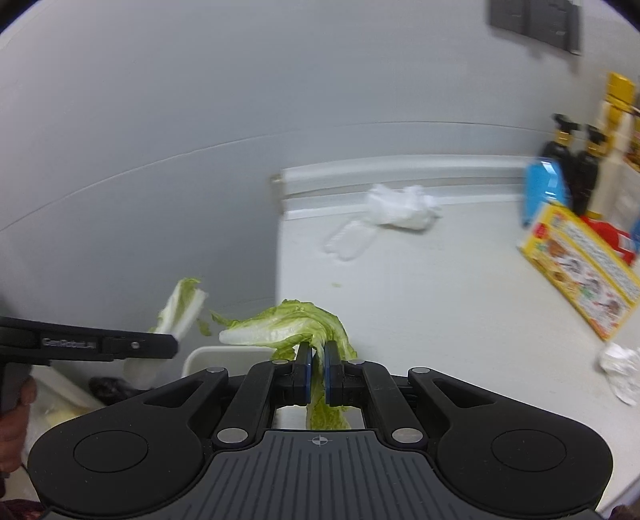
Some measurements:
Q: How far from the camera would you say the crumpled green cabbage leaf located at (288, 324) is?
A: Around 15.0cm.
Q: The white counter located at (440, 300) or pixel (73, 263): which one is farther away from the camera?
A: Pixel (73, 263) is more distant.
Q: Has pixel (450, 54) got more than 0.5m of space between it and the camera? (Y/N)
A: N
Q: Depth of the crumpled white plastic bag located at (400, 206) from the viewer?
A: Its depth is about 32.7cm.
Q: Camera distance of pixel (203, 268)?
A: It's about 45.9cm away.
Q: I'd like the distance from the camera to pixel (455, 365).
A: Close to 22.6cm.
